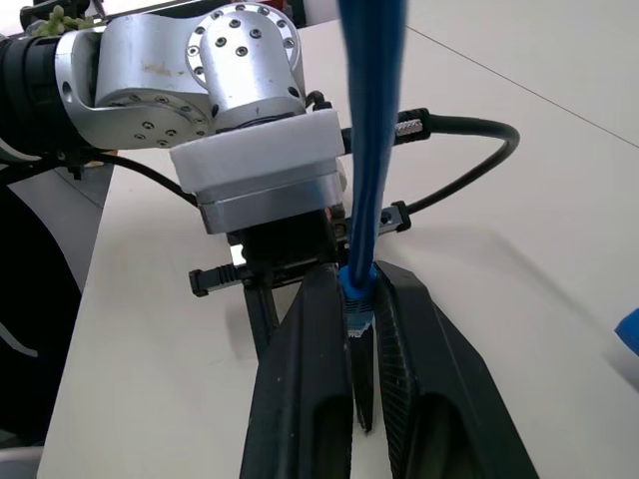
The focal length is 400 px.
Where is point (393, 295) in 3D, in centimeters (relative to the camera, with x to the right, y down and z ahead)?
(1.5, 1.1, 7.7)

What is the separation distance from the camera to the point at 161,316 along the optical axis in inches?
9.47

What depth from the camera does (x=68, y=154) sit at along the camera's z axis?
0.708ft

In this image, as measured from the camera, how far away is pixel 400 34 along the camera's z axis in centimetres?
5.3

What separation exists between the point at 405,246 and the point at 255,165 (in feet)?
0.534

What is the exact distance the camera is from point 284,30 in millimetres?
185

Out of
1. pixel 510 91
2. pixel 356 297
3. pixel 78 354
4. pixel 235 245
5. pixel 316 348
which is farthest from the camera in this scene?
pixel 510 91

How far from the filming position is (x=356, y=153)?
6.3cm

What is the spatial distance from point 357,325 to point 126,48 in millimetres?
165

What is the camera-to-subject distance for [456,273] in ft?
0.778

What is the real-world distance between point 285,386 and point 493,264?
0.691 ft

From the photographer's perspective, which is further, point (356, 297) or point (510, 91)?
point (510, 91)

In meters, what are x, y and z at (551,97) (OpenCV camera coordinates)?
(0.221, -0.135, 0.362)

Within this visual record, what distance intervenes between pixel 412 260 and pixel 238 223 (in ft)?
0.503

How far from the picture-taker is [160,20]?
0.183 metres

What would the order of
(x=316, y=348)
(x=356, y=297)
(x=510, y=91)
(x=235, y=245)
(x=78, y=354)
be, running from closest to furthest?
(x=316, y=348)
(x=356, y=297)
(x=235, y=245)
(x=78, y=354)
(x=510, y=91)

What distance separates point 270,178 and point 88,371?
18.1 cm

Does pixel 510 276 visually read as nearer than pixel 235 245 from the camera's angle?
No

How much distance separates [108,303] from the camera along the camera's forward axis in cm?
25.4

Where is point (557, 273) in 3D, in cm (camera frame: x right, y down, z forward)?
(14.2, 1.9, 22.8)

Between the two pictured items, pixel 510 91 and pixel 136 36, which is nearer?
pixel 136 36

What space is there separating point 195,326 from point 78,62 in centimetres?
15.0

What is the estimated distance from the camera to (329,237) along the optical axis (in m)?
0.158
